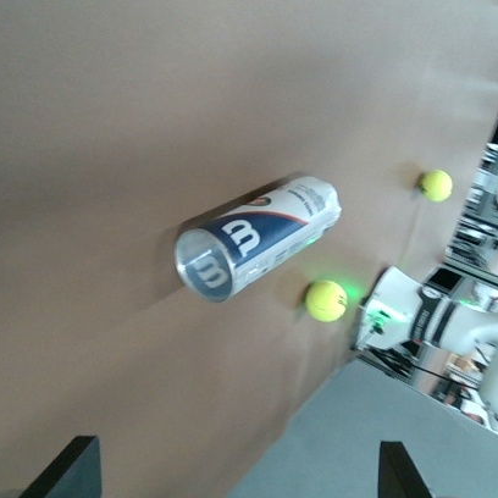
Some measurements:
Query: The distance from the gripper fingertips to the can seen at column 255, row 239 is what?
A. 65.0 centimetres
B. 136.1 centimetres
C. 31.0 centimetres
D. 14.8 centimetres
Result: C.
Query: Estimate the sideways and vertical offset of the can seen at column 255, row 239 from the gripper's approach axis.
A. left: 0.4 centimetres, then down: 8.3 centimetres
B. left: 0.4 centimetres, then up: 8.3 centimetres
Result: B.
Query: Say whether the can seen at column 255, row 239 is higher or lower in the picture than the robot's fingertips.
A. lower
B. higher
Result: B.
